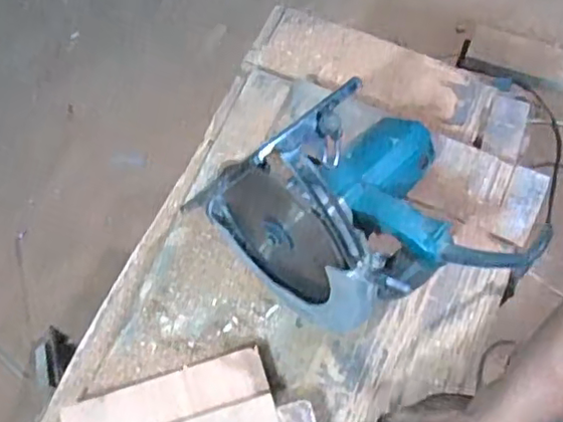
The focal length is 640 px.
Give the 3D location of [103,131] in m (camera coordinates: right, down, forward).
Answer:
(-0.485, -0.217, 1.733)

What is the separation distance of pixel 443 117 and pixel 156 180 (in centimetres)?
105.2

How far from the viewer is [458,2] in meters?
1.96

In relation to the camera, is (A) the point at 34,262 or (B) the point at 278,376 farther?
(A) the point at 34,262

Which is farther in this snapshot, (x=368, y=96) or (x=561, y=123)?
(x=561, y=123)

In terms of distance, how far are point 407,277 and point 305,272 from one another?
113mm

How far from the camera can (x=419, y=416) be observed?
1.859 feet

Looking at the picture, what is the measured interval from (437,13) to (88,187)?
3.797 ft

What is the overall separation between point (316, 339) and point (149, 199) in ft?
3.62

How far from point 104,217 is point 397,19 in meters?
1.06

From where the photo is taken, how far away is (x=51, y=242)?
1712mm

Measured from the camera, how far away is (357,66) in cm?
83.8

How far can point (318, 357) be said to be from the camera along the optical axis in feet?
2.33

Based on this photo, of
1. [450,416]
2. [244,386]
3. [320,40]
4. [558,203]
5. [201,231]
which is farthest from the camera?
[558,203]

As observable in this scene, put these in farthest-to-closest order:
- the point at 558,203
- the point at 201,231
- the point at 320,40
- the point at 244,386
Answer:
the point at 558,203 → the point at 320,40 → the point at 201,231 → the point at 244,386

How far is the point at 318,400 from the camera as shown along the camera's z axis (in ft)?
2.30

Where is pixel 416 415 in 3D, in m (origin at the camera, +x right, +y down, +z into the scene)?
(0.118, 0.179, 0.569)

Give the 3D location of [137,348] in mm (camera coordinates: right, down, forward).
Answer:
(-162, 154, 718)

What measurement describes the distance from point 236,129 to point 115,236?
1.02 meters

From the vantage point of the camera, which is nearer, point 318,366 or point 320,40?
point 318,366

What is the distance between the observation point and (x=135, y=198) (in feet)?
5.67

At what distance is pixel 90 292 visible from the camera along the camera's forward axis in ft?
5.64

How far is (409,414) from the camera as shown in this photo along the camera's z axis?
574 millimetres
